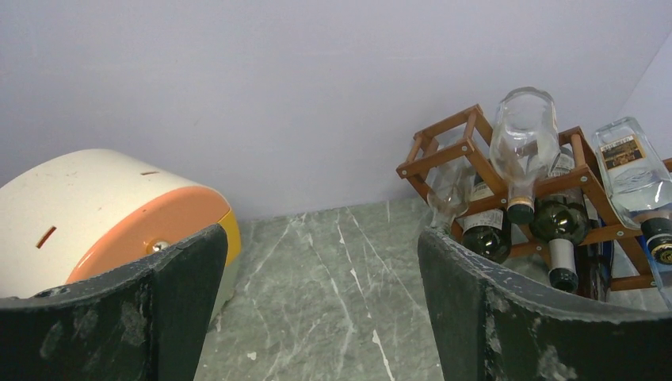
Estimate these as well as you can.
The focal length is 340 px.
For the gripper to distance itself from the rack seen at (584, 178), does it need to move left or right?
left
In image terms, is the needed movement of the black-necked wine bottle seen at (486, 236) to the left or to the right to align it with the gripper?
left
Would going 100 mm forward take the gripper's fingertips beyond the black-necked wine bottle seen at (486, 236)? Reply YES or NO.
NO.
